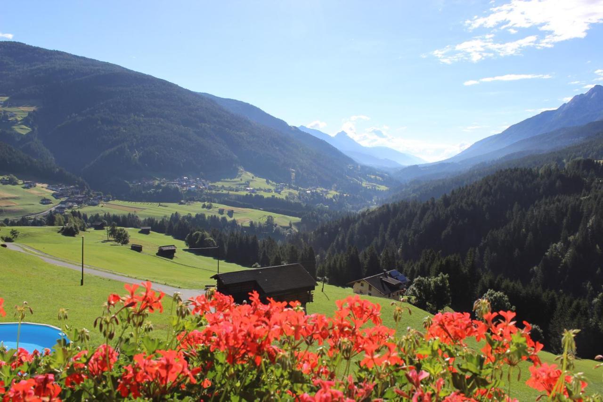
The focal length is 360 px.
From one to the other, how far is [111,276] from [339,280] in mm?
41689

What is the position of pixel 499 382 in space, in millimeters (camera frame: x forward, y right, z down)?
(2238, 1218, 1121)

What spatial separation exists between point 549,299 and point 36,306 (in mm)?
64206

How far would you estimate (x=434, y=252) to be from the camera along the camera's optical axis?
7431 cm

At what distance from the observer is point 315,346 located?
39.1 ft

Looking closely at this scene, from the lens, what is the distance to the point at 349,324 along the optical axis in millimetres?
2562

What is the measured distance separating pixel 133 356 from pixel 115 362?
0.42 ft

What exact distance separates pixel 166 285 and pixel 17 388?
4113cm

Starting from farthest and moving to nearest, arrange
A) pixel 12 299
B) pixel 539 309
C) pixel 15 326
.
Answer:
pixel 539 309, pixel 12 299, pixel 15 326

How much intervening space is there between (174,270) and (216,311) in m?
58.6

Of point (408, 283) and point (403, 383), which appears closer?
point (403, 383)

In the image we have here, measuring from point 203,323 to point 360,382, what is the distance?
4.12 feet

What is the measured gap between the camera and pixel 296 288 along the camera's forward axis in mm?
32844

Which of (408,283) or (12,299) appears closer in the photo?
(12,299)

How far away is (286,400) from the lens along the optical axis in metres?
2.04

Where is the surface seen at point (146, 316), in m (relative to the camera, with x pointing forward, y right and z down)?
(2.42, -1.03, 0.77)

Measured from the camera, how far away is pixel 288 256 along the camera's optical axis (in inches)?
3088

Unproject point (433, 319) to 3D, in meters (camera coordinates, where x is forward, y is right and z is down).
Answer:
(2.92, 1.06, 0.95)

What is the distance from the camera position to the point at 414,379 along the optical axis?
74.3 inches

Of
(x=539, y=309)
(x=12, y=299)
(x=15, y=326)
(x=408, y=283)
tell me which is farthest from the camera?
(x=408, y=283)

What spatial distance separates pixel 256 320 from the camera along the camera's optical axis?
7.80 feet

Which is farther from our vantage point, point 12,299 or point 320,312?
point 320,312

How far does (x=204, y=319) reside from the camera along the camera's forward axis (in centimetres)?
289
